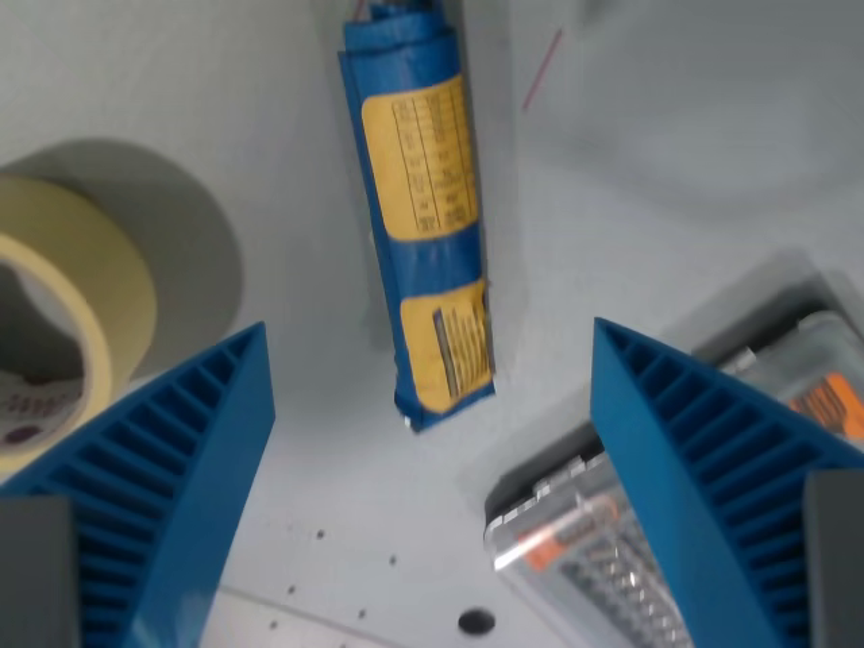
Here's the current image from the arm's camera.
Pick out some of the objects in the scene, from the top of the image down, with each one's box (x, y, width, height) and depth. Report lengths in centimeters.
1. blue wrapped tube: [339, 3, 155, 428]; 25.7 cm
2. masking tape roll: [0, 177, 157, 296]; 27.4 cm
3. clear plastic case: [486, 312, 378, 336]; 35.2 cm

